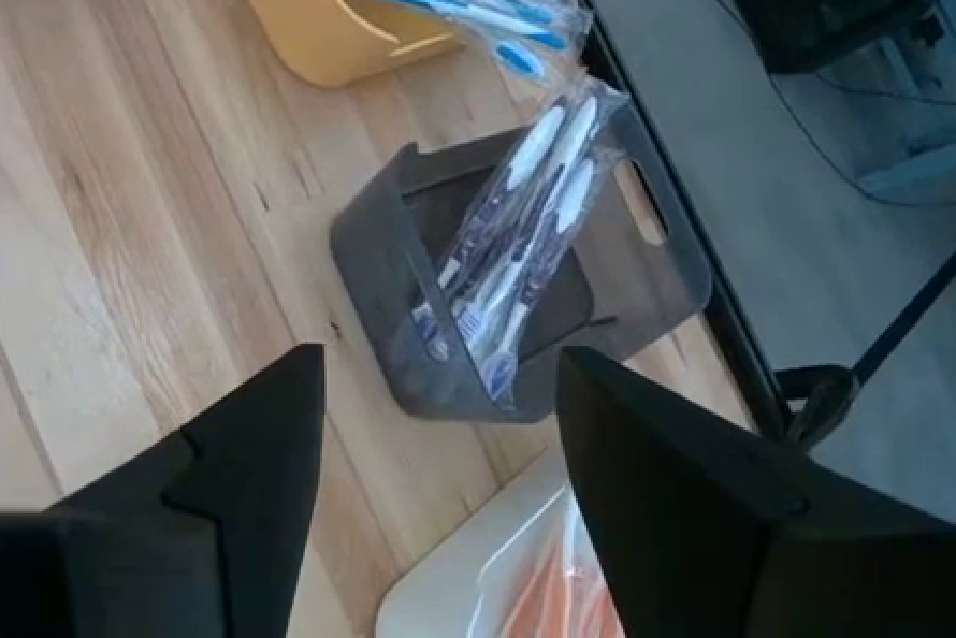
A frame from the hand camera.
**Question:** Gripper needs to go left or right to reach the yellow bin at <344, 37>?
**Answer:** Left

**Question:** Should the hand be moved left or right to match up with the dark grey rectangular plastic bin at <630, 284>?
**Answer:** Right

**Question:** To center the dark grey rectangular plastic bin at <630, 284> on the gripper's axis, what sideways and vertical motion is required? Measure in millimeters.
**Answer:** Right: 149 millimeters, then down: 117 millimeters

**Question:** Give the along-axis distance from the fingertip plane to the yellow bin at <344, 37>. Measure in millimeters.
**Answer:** 263 millimeters

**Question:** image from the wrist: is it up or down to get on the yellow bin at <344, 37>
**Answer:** Up

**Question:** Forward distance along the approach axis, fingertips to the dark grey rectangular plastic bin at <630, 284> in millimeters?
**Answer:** 311 millimeters

